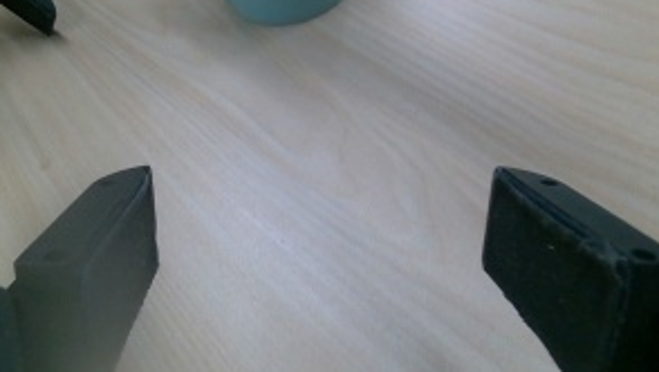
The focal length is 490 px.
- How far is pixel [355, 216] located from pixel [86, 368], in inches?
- ~4.8 in
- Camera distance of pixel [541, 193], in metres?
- ~0.088 m
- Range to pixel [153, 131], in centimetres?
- ~21.2 cm
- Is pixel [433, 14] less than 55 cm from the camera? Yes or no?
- Yes
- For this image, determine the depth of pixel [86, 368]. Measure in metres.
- ~0.066 m
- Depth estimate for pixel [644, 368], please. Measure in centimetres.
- ~7.4 cm
